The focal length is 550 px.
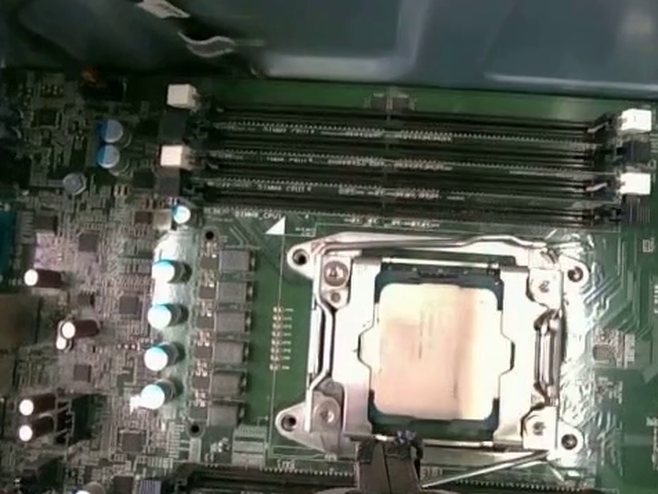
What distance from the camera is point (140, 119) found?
0.20 m

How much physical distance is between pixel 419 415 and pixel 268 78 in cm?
13.0

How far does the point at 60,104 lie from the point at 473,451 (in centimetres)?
19.0

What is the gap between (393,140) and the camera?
0.624 feet

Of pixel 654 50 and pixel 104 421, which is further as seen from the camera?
pixel 104 421

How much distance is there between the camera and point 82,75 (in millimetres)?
181

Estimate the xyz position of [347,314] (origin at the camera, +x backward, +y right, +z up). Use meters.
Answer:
(-0.183, 0.006, -0.023)

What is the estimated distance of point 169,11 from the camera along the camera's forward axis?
15.8 centimetres

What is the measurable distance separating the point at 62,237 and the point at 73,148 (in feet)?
0.10

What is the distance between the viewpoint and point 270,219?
0.634ft

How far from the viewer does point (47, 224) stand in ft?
0.65

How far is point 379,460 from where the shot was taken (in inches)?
5.46

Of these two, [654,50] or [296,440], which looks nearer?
[654,50]

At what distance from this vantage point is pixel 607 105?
0.616ft

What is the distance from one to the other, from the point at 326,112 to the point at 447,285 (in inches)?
2.85

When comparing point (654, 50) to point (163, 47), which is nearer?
point (654, 50)

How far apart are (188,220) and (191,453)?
7.9 cm

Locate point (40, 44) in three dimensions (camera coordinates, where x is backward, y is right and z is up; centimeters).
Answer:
(-16.5, -8.6, 6.0)

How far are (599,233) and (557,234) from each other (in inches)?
0.59

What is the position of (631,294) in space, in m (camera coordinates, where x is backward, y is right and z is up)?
(-0.185, 0.105, -0.016)

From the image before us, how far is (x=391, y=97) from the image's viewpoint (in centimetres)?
19.5
